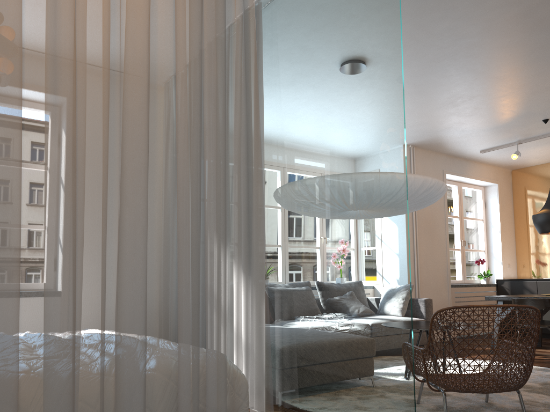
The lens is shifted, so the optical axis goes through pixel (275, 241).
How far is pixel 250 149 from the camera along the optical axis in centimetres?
178

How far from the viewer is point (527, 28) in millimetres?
3648

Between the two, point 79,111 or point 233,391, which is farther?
point 233,391

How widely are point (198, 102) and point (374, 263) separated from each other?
1233mm

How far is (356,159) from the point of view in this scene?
2518mm

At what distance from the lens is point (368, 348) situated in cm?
239

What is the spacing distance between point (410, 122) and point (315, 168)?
342 centimetres

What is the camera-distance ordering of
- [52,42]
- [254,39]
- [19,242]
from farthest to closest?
[254,39] > [52,42] > [19,242]

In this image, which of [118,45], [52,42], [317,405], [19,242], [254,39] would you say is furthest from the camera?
[317,405]

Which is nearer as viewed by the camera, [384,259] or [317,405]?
[384,259]

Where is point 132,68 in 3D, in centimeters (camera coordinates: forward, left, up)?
(148, 44, 54)

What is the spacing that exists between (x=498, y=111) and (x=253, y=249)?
477cm

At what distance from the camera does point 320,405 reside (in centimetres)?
267

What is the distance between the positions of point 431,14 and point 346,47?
1254 millimetres

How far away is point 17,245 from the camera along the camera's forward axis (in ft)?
4.11

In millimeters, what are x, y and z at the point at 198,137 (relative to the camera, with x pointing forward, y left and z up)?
(1590, 254, 351)

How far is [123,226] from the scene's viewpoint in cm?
143

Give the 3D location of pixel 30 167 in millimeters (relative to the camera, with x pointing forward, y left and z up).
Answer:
(1315, 678, 207)

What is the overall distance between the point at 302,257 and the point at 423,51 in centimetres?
231

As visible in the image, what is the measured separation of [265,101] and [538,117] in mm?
4018

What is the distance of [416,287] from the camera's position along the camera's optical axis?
6.56 metres

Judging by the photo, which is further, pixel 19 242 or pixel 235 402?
pixel 235 402

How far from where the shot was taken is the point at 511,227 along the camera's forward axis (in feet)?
26.8
